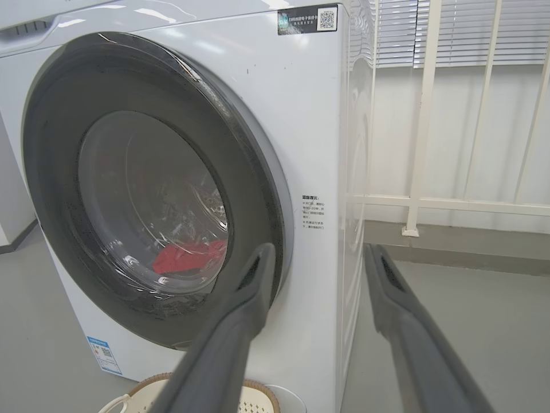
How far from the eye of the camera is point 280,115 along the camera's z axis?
0.324 metres

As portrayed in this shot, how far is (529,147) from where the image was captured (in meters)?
0.851

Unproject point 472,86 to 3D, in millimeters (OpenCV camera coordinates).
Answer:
(696, -425, 901)

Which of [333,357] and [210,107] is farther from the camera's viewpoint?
[333,357]

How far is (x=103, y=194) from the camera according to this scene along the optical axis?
0.521 m

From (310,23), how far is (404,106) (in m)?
0.841

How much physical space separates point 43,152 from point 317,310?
1.583 ft

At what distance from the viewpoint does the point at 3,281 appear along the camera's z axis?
4.017 feet

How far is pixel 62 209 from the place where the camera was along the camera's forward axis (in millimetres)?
511

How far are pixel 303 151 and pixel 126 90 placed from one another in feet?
0.771

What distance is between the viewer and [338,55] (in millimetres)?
281

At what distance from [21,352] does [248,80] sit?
100.2cm

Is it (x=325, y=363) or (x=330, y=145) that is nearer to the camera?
(x=330, y=145)

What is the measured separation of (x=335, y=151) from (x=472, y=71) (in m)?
0.938

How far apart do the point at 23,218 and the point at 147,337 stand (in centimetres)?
162.0

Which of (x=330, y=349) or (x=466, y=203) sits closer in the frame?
(x=330, y=349)

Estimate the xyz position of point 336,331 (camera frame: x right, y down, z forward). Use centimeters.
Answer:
(8.9, 18.2, 40.1)

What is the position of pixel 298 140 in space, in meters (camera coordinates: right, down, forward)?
(0.028, -0.077, 0.326)

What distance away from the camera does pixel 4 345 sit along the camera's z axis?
86.1 centimetres

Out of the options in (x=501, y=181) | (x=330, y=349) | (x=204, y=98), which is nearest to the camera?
(x=204, y=98)

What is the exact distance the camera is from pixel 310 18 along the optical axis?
0.914 ft

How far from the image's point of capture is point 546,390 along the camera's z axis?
508 millimetres

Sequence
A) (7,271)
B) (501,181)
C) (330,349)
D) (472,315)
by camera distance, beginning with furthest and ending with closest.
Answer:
(7,271)
(501,181)
(472,315)
(330,349)
